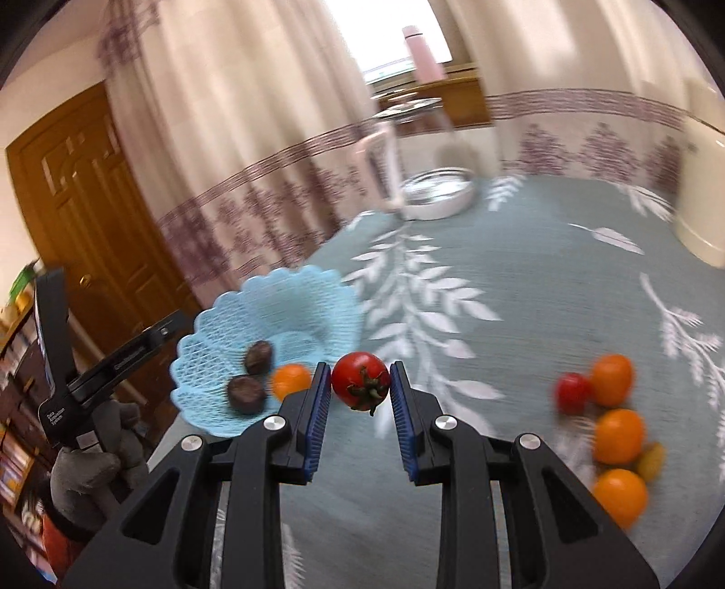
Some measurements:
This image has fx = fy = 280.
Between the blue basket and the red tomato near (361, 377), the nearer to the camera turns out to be the red tomato.
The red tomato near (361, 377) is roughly 1.1in across.
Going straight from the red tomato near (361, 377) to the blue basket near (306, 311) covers 8.7in.
